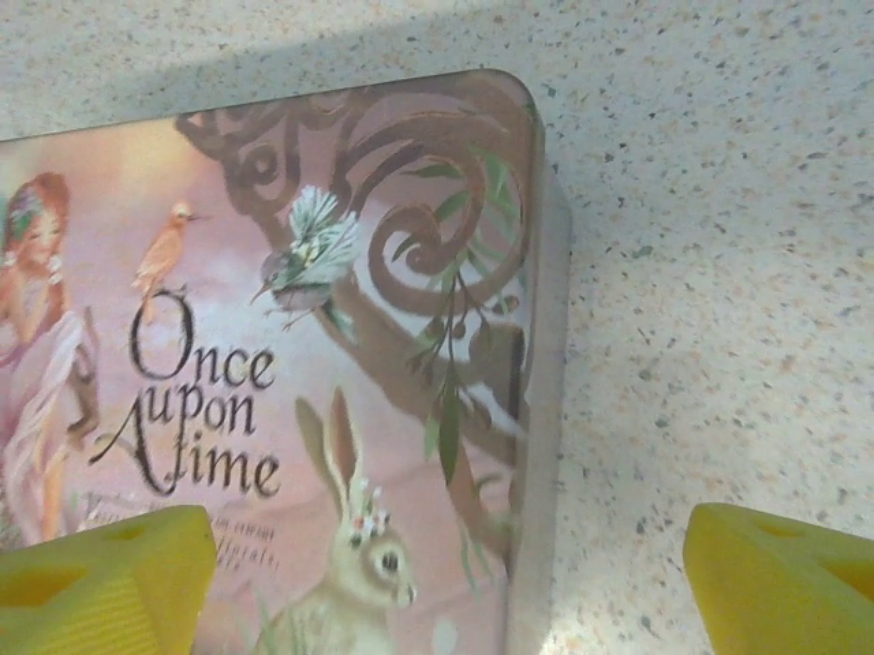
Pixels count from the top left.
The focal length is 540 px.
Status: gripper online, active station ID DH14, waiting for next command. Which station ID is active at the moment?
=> Station DH14.
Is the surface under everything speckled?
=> Yes, it is pale with many small coloured specks.
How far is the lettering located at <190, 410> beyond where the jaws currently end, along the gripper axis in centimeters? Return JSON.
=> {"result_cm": 5.9}
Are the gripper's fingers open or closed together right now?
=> They are open, with a wide gap between them.
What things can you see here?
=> A decorated pink box on a speckled surface, with two yellow gripper fingers at the bottom edge.
